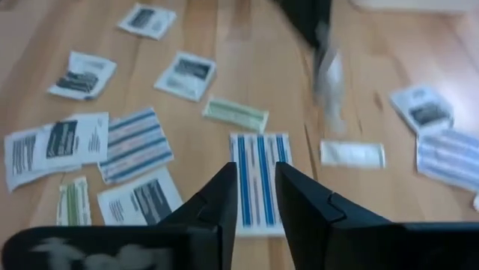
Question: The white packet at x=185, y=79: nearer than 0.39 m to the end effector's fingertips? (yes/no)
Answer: Yes

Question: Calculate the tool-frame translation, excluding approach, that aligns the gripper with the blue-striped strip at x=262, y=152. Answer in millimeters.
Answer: right 10, down 37

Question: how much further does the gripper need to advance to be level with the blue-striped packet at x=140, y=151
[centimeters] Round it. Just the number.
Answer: 10

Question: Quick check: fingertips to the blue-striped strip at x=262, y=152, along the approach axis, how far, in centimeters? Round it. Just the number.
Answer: 10

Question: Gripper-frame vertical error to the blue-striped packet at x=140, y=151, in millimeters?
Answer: down 33

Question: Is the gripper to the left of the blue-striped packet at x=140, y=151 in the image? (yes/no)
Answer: No

